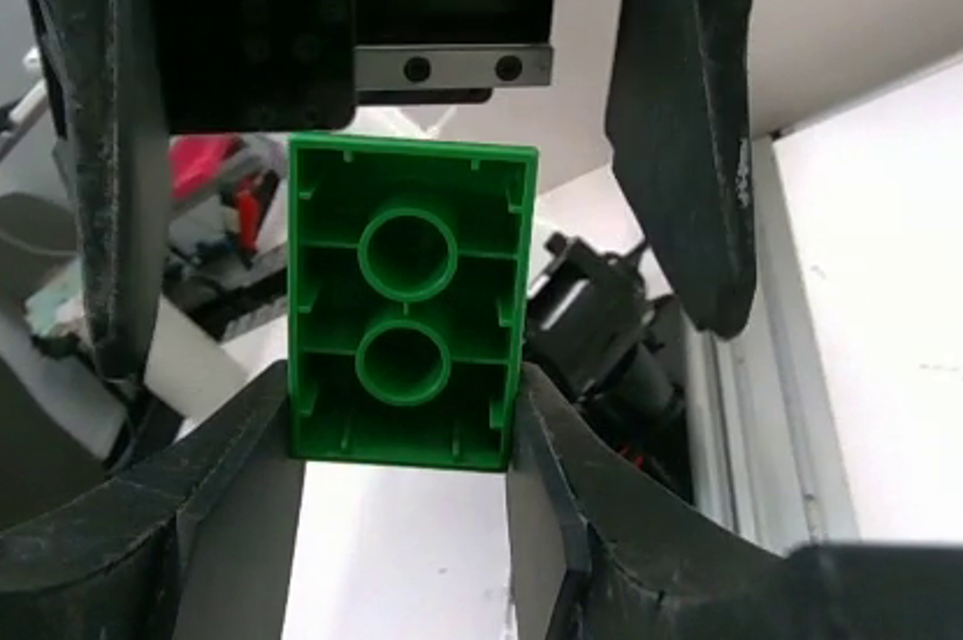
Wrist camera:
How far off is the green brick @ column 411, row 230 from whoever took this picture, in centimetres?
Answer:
It's 12.5 centimetres away.
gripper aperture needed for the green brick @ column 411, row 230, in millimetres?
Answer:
Something like 31 millimetres.
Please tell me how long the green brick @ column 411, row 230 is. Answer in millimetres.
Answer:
46 millimetres, roughly.
